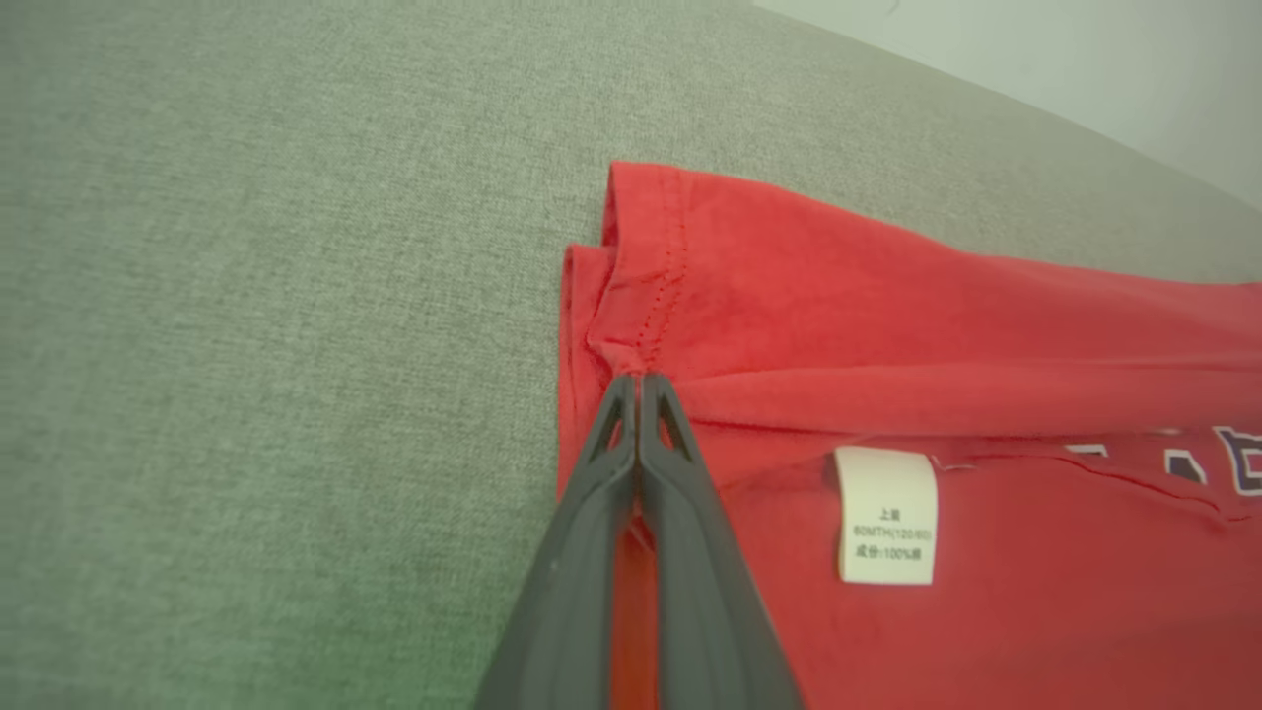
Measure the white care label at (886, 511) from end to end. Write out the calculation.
True span ≈ 3.4 cm
Edges: (886, 450), (886, 583)
Span in the image = 583 - 450 = 133 px
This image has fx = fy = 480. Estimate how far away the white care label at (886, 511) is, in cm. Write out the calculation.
Distance = focal length * true span / span in the image = 480 * 3.4 / 133 = 12.3 cm
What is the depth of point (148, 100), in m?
0.129
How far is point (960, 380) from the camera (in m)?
0.135
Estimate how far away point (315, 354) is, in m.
0.107
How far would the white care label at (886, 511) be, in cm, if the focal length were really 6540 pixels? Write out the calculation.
Distance = focal length * true span / span in the image = 6540 * 3.4 / 133 = 167.2 cm
